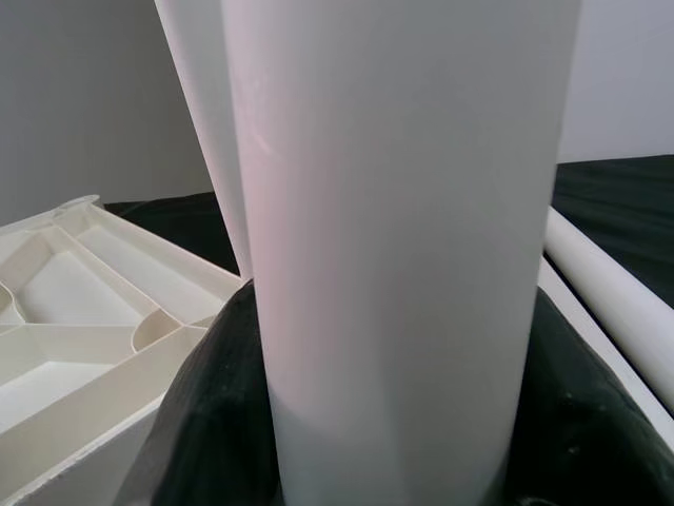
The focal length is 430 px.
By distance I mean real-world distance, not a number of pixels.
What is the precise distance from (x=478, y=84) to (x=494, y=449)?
0.159ft

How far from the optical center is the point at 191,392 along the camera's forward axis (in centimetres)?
5.6

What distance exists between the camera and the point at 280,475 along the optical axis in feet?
0.206

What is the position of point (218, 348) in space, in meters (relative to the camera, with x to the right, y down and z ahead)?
(-0.017, 0.014, 0.062)

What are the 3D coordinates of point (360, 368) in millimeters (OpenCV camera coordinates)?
(3, 15, 54)

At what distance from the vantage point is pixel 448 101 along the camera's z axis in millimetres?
54

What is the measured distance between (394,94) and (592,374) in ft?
0.147

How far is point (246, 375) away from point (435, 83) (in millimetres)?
45

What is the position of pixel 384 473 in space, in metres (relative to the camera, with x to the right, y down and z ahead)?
(0.006, 0.030, 0.056)

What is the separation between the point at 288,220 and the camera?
0.180 ft

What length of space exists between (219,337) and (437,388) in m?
0.032

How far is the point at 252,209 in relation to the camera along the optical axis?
5.9 centimetres

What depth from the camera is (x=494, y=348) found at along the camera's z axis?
55 millimetres

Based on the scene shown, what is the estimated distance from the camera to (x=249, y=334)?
2.50 inches

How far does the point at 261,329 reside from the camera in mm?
61

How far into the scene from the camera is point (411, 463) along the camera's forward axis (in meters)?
0.055
